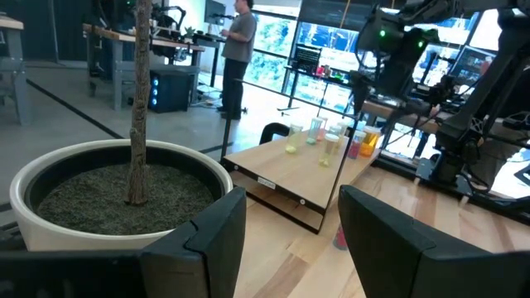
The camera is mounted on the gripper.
Operator: Check whether the camera can see a potted plant. True or false?
Robot: True
